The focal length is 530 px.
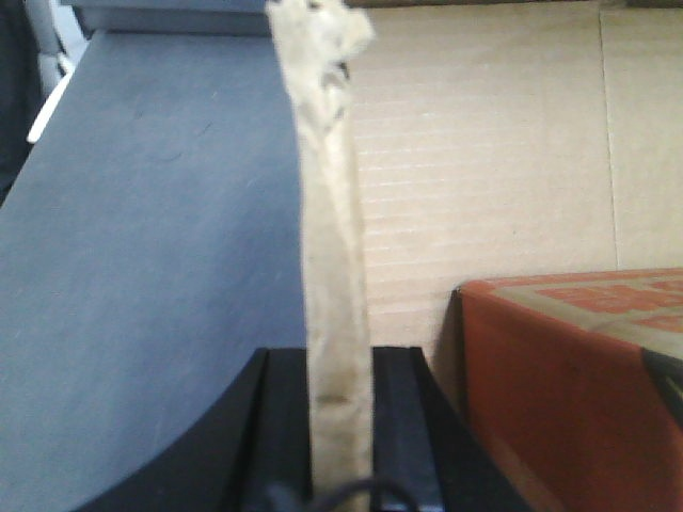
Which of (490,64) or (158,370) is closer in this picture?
(490,64)

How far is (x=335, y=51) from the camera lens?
0.07 metres

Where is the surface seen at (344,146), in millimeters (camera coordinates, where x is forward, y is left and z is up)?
(74, -2, 12)

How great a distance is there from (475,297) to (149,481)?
18.3cm

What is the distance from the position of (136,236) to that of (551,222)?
46.1cm

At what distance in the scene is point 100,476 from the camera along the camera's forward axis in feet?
1.47

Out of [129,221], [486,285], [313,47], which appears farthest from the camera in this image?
[129,221]

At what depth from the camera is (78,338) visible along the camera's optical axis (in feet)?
1.69

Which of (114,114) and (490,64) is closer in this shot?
(490,64)

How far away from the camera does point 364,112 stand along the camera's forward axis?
0.868 feet

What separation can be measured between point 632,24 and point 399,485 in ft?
0.95

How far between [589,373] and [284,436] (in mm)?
96

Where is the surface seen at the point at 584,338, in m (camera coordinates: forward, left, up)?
(0.143, -0.068, -0.028)

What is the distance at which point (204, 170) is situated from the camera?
65.2cm

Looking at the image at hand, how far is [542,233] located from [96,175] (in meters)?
0.55

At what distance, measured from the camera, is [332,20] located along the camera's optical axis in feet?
0.24

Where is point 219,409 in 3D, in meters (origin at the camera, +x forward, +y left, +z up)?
(0.087, 0.018, -0.029)

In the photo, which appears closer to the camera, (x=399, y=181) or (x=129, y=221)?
(x=399, y=181)

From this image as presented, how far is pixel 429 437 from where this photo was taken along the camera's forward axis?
0.08 m

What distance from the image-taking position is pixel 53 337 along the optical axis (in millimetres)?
515

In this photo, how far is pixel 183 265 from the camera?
22.37 inches

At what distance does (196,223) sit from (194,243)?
0.03 m

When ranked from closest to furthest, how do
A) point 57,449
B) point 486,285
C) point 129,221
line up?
point 486,285, point 57,449, point 129,221
